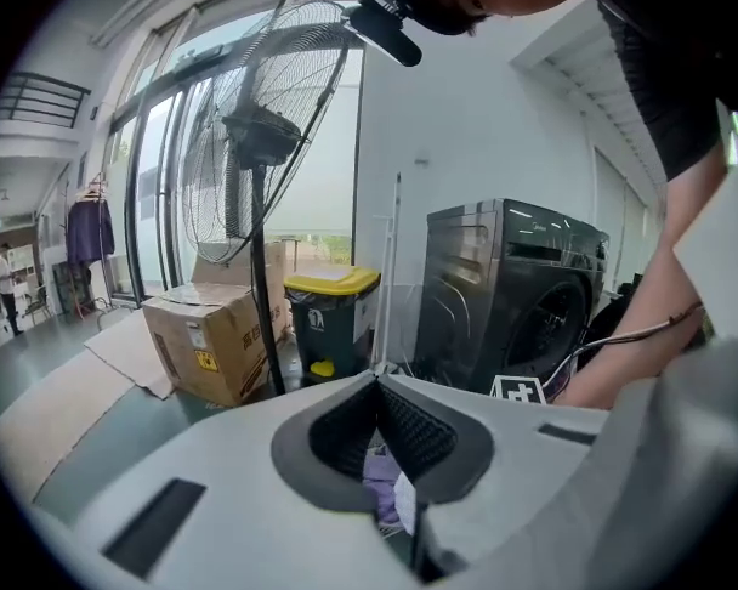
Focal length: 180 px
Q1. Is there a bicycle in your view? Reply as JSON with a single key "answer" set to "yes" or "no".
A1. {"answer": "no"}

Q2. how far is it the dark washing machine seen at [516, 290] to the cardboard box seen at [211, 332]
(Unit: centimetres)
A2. Approx. 90.8cm

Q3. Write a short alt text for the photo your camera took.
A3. A fisheye view past a gripper of a bright room with a large fan, a bin and a front-loading washing machine.

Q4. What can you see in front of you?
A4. I can see a pale gripper with dark inner pads, and beyond it a standing fan, a cardboard box, a bin with a yellow lid, a dark washing machine and a person's arm on the right.

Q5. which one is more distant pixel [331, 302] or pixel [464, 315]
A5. Pixel [331, 302]

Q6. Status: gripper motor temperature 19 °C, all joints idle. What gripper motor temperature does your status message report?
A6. The gripper motor temperature is reported as 19 °C.

